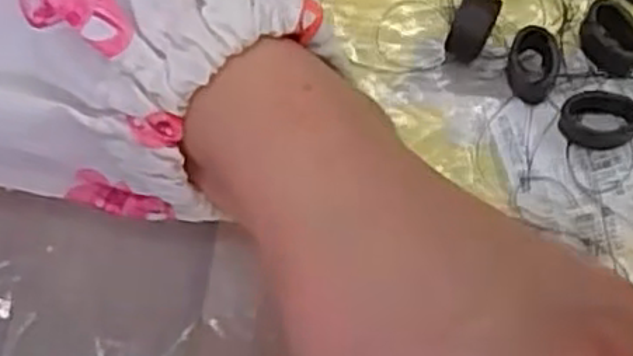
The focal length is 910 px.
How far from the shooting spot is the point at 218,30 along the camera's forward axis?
0.620 ft

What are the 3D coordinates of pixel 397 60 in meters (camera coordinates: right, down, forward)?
(0.024, -0.034, 0.262)

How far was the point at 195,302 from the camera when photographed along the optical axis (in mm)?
237

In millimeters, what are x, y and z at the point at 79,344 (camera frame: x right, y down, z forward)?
(-60, 42, 230)

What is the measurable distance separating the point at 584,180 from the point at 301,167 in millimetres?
103

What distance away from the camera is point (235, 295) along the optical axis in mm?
237

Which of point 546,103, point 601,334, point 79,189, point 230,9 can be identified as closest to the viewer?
point 601,334

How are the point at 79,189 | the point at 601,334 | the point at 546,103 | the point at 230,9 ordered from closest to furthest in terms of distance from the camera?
the point at 601,334, the point at 230,9, the point at 79,189, the point at 546,103

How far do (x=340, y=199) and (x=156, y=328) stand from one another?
0.081 metres

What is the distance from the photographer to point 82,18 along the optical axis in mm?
192

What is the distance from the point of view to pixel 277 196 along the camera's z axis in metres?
0.180

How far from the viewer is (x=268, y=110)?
18.5 centimetres

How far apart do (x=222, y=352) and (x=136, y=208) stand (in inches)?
1.66

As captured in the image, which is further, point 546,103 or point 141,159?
point 546,103

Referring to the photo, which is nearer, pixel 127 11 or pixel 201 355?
pixel 127 11

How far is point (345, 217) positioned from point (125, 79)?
5.8 centimetres

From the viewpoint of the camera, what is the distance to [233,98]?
0.190 metres

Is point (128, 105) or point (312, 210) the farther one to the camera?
point (128, 105)

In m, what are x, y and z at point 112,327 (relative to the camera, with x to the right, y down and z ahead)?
(-0.052, 0.038, 0.234)

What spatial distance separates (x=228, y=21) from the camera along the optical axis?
0.189m

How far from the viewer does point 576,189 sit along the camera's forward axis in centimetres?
24.5

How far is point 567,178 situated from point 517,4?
5.5 centimetres

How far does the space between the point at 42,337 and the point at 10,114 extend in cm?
6.0
